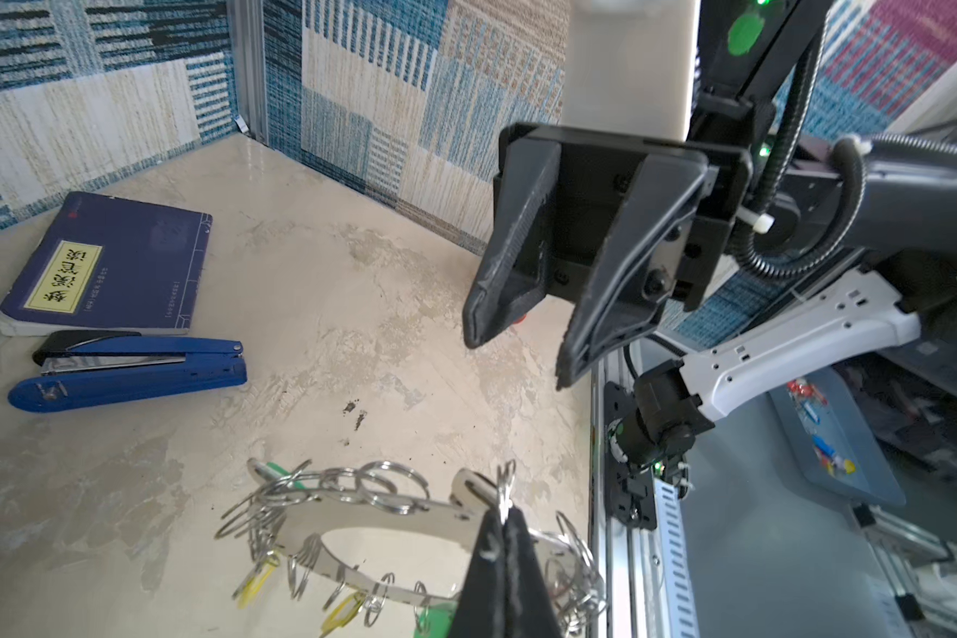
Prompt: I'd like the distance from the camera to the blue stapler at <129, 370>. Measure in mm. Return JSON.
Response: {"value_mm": 327}

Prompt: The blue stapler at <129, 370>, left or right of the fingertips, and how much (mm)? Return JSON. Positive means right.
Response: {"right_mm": -329}

